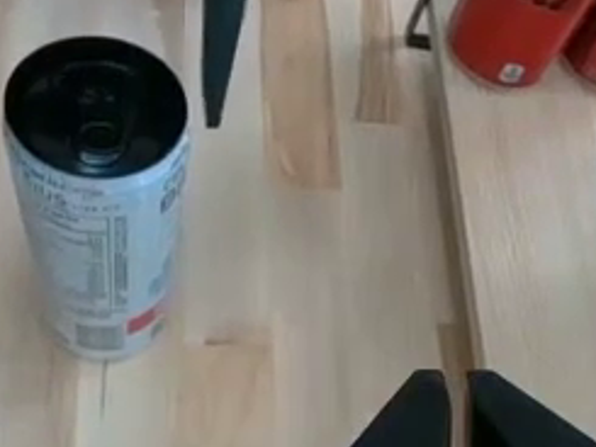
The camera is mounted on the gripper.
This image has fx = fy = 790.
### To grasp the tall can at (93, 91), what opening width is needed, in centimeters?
5.0

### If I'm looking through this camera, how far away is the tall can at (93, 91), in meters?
0.249

